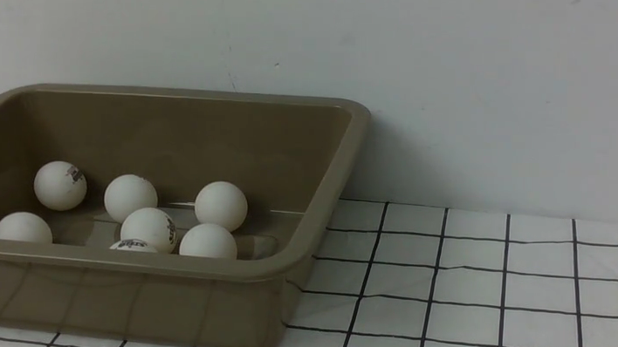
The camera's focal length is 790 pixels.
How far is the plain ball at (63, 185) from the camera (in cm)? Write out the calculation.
Real span ≈ 3.9 cm
Endpoints: (34, 185), (85, 185)
Span in pixels = 85 − 34 = 51 px
Distance from the camera = focal length × real span / span in pixels = 790 × 3.9 / 51 = 60.4 cm
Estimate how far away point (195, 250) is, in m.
0.555
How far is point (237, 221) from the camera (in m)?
0.603
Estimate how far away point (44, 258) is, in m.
0.444
